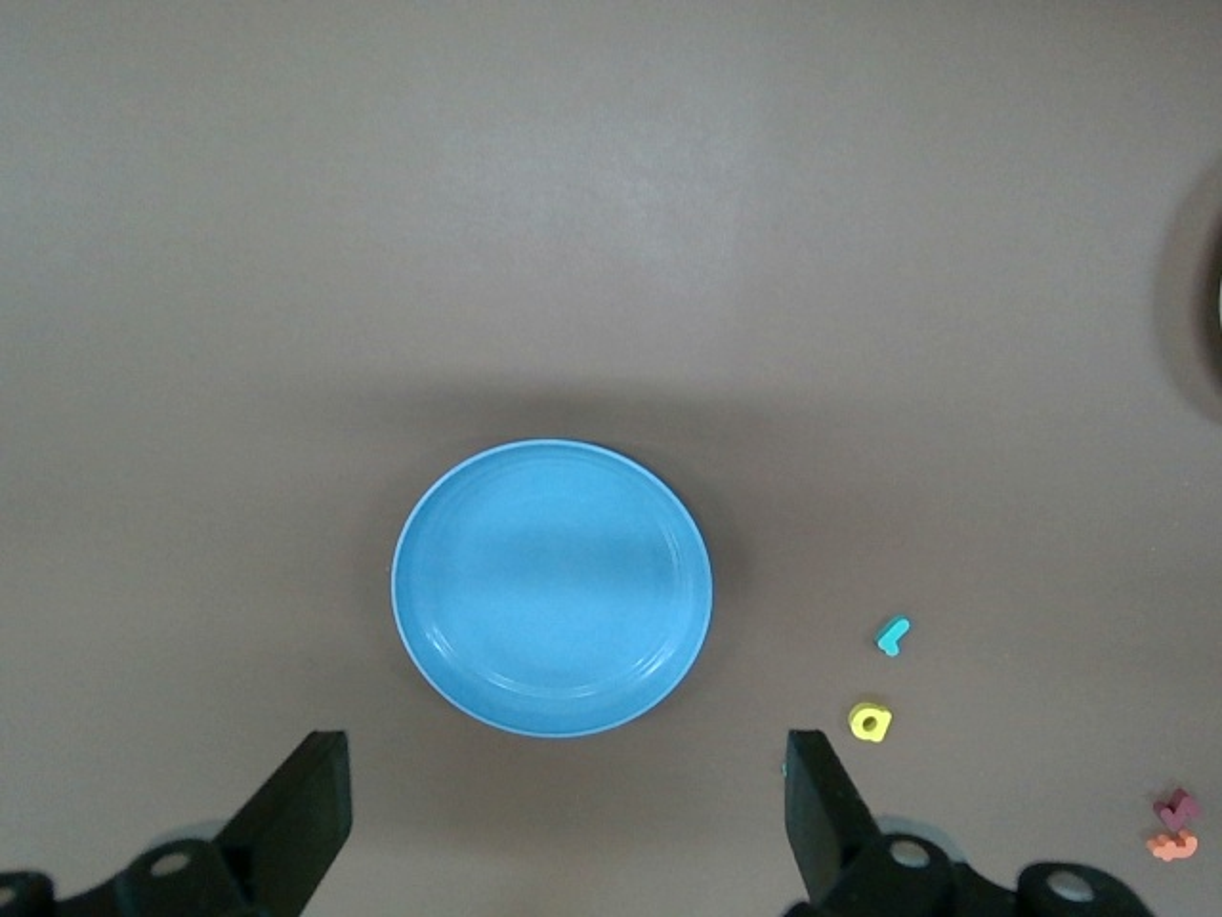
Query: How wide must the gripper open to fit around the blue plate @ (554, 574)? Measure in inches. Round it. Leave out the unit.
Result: 8
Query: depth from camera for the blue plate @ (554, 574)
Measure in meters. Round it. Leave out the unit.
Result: 0.48
